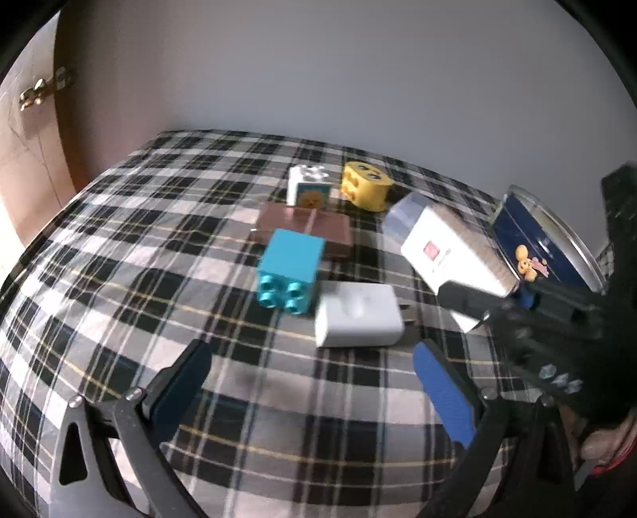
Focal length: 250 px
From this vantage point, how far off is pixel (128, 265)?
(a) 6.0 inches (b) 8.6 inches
a
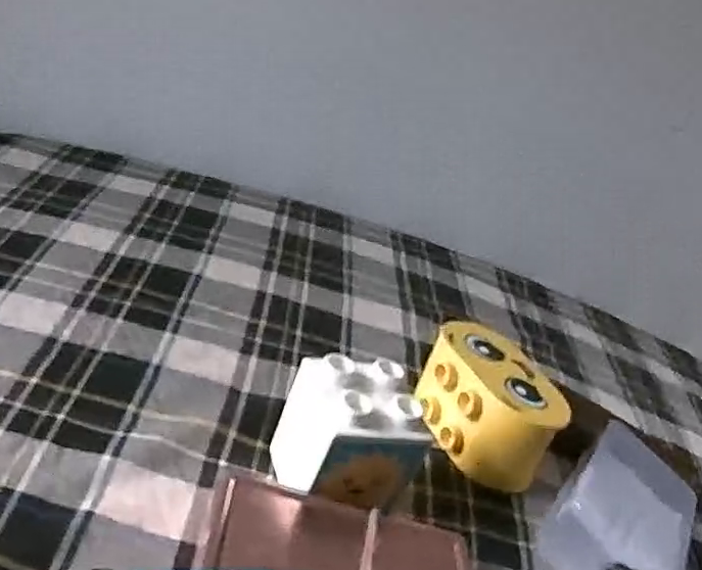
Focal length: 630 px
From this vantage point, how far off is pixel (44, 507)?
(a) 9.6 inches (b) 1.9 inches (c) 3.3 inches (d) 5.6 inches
d
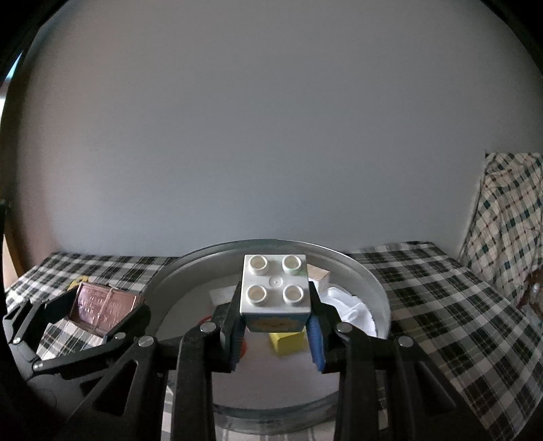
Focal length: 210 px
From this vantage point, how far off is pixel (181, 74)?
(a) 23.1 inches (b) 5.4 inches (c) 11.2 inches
c
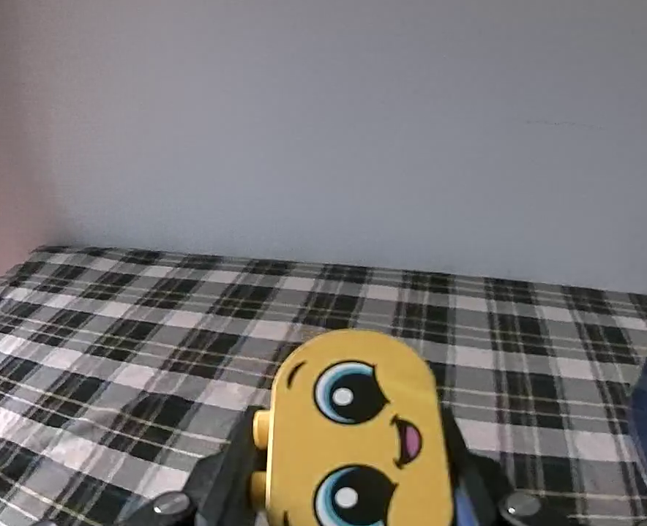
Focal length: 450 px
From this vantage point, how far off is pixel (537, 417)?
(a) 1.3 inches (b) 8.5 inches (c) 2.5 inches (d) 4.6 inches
b
